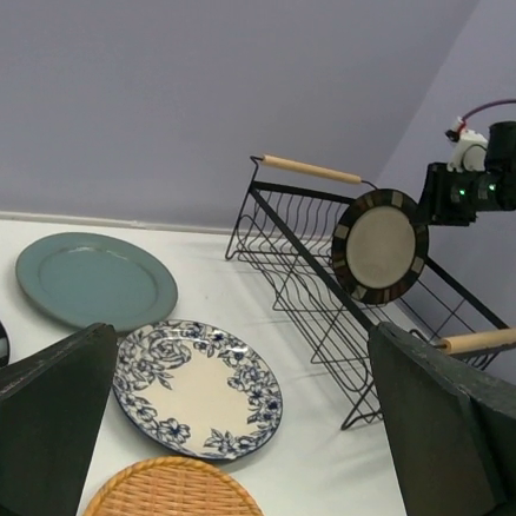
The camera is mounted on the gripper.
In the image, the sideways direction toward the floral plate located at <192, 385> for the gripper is left.
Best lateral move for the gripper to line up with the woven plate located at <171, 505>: left.
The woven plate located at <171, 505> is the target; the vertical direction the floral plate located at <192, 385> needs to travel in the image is down.
